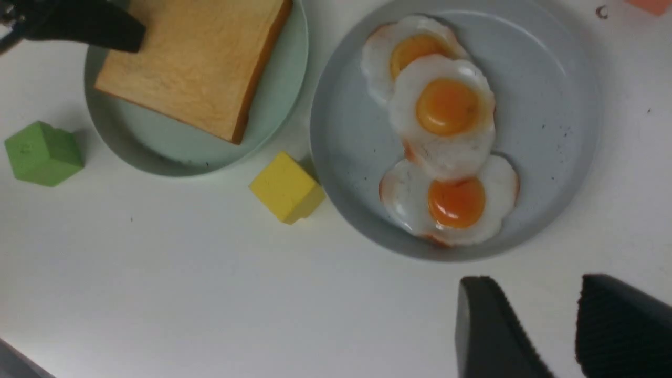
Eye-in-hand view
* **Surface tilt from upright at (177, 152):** 88°
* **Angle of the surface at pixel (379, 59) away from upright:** 82°
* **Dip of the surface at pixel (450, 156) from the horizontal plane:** 15°
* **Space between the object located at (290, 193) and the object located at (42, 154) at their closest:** 6.2 inches
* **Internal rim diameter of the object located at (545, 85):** 7.3 inches
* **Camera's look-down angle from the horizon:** 73°
